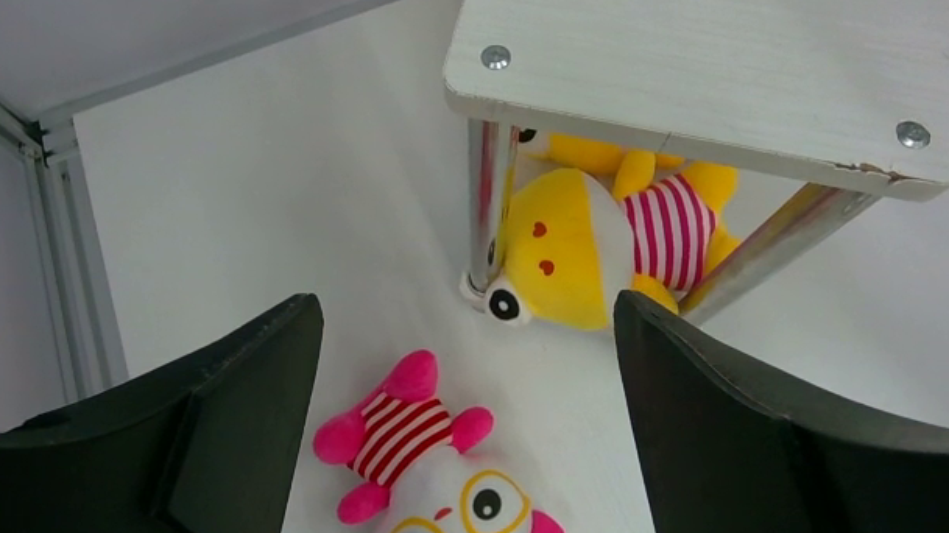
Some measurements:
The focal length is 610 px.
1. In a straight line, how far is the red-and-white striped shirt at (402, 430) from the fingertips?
About 13.2 in.
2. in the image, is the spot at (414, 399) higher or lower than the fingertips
The spot at (414, 399) is lower in the image.
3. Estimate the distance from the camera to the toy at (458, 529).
That's 16.2 in.
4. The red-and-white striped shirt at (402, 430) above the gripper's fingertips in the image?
No.
